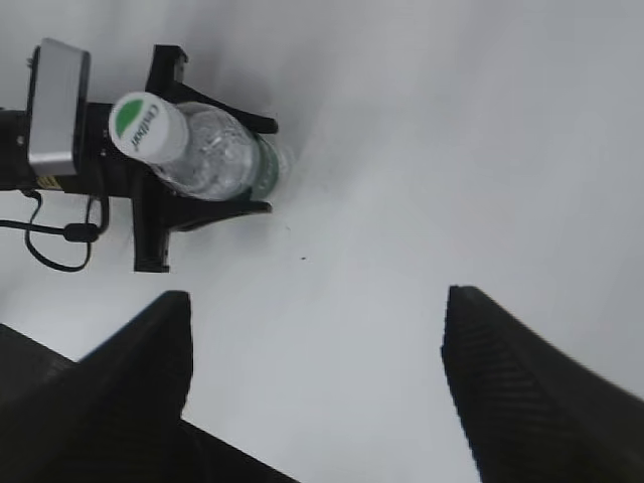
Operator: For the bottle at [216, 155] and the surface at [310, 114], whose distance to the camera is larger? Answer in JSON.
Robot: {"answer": "surface at [310, 114]"}
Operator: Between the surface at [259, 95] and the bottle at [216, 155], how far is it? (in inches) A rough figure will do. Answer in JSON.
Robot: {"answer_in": 5}
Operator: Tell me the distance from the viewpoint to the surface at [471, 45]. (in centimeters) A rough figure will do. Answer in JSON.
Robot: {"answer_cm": 38}
